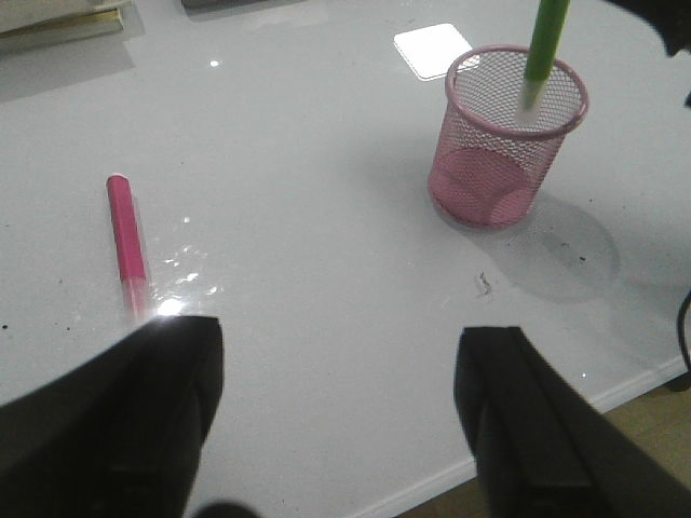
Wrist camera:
Prompt: How far away from the viewer does the point at (150, 64) sit?
Response: About 493 millimetres

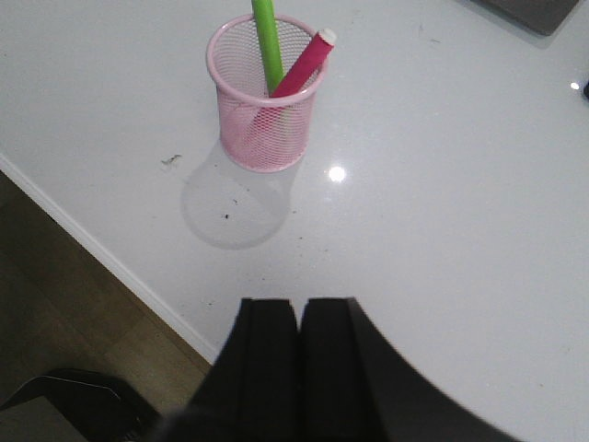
Prompt: How far away from the viewer does the point at (100, 294) sit?
Response: About 1126 millimetres

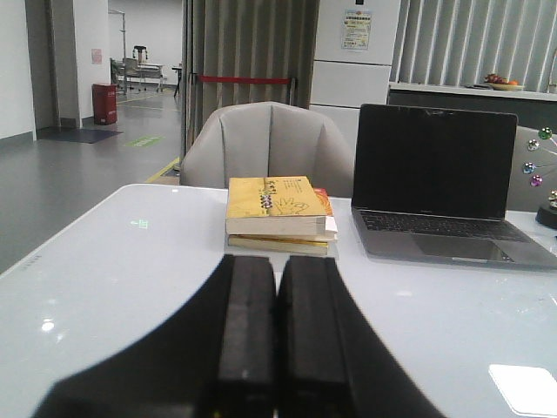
Prompt: How far away from the viewer does the point at (374, 56) sit?
Response: About 3040 millimetres

